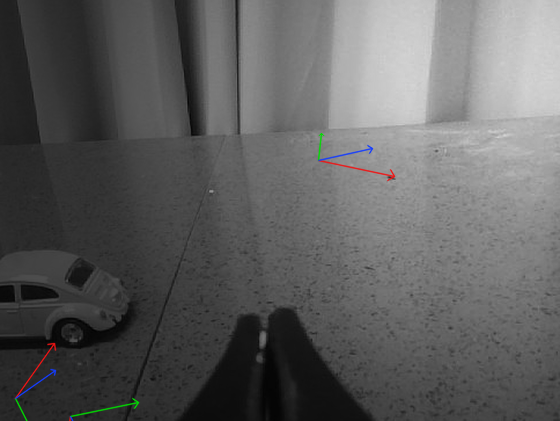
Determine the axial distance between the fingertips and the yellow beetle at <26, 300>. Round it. About 6in
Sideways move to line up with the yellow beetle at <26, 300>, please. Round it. Left 5in
